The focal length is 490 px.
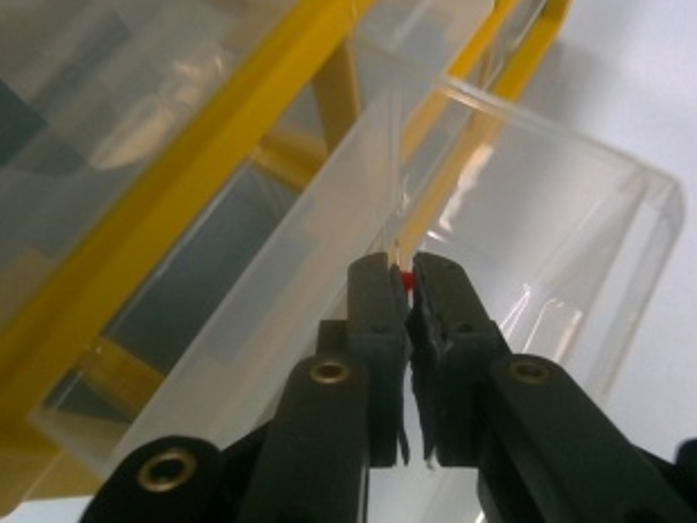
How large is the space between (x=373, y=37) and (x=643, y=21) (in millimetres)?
358

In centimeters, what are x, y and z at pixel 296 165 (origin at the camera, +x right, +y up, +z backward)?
(-2.2, 4.0, -20.5)

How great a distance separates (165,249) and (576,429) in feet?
0.277

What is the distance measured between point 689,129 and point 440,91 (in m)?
0.302

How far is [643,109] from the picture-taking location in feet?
1.145

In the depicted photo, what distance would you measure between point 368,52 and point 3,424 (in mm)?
121

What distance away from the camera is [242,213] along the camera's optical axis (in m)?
0.316

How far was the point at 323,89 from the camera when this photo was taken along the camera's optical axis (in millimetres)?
159

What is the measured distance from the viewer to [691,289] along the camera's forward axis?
0.972 feet

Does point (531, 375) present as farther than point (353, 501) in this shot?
Yes

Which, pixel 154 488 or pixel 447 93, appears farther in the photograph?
pixel 447 93

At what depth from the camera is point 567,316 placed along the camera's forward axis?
0.295 meters

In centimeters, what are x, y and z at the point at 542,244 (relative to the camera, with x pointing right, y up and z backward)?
(12.6, 1.1, -31.6)

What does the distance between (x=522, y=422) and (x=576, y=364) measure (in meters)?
0.251

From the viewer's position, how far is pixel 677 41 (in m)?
0.370

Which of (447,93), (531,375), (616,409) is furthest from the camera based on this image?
(616,409)

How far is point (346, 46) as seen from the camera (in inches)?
5.19

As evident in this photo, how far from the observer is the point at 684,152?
1.093 ft

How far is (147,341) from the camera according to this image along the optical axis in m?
0.288

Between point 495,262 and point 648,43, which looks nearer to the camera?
point 495,262

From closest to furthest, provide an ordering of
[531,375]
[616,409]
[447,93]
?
1. [531,375]
2. [447,93]
3. [616,409]

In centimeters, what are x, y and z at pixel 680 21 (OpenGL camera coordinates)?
(26.0, 18.8, -37.7)

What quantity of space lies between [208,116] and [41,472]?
0.264 ft
